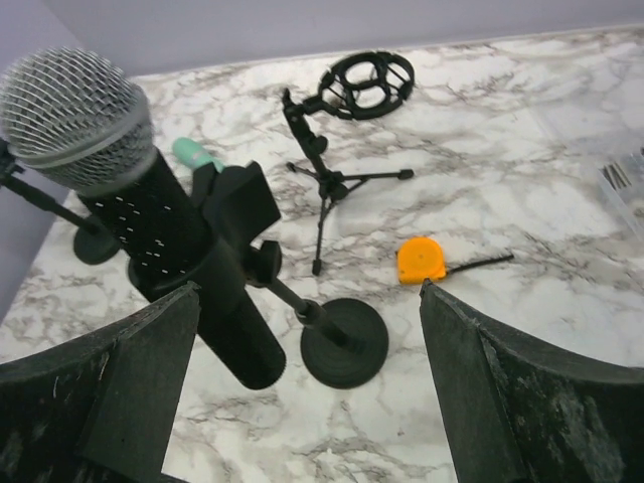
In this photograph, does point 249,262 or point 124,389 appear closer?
point 124,389

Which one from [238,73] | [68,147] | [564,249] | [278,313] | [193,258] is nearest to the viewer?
[68,147]

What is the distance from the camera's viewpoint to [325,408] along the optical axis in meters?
0.464

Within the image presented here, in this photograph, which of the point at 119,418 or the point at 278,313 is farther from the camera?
the point at 278,313

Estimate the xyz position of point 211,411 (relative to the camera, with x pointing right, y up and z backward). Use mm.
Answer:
(-144, -213, -501)

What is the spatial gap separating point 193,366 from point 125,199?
0.430 m

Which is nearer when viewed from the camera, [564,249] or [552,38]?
[564,249]

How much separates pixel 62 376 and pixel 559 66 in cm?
70.0

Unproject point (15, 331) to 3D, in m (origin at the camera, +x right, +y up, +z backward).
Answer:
(-0.519, -0.147, -0.655)

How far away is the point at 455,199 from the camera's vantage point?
0.531 m

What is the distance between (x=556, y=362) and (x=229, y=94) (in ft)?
2.586

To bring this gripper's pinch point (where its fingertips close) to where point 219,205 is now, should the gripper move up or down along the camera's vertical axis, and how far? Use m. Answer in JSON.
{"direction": "up", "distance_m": 0.040}

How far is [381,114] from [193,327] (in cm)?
31.6

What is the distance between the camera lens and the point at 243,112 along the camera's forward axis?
0.727 meters

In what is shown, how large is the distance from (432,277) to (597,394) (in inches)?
17.07

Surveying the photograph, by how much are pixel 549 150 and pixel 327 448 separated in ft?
1.543

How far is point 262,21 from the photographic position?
0.708 metres

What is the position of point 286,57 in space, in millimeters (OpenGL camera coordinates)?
(-74, 360, -761)

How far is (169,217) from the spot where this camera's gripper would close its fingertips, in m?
0.075

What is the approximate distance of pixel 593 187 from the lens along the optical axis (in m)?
0.485

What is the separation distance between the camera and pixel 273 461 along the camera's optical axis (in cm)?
45.5

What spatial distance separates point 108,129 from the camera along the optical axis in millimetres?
138

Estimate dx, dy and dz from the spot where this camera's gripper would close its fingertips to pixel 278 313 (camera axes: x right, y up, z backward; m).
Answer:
(-0.057, -0.074, -0.384)

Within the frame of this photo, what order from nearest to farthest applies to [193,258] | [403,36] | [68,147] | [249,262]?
[68,147] → [193,258] → [249,262] → [403,36]

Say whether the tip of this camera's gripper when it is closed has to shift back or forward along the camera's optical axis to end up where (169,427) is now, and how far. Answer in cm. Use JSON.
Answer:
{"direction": "back", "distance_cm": 2.8}

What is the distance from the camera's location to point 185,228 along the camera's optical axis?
0.603 feet

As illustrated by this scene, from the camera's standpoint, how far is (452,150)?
565 mm
